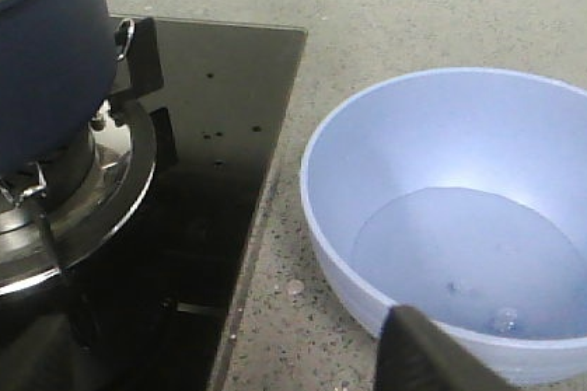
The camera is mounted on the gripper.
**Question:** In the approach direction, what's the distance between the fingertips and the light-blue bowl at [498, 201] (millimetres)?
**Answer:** approximately 213 millimetres

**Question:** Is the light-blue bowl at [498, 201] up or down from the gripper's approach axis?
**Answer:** down

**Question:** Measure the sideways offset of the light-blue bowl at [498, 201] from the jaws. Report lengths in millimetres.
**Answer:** 134 millimetres right

